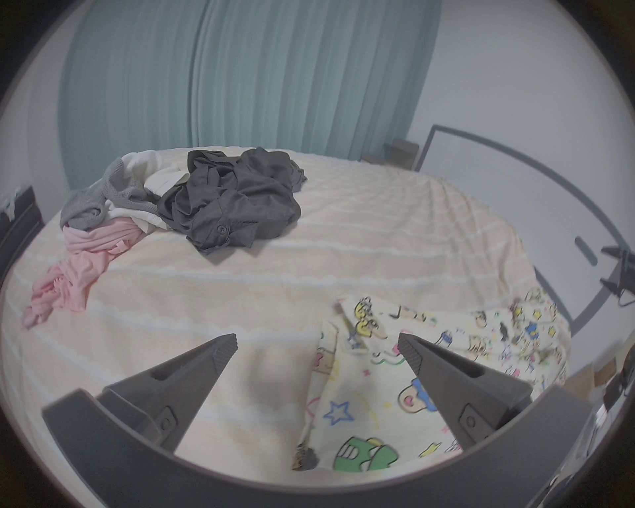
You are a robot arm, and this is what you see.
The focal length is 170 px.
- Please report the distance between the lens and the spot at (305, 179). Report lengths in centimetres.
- About 53.5 centimetres from the camera.
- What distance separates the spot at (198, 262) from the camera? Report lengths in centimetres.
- 21.6 centimetres.
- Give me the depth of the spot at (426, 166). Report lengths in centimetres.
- Its depth is about 108.3 centimetres.
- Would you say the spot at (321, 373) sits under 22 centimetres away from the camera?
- yes
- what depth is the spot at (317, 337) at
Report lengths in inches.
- About 6.7 inches from the camera.
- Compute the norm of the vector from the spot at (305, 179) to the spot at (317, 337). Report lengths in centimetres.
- Around 49.6 centimetres.
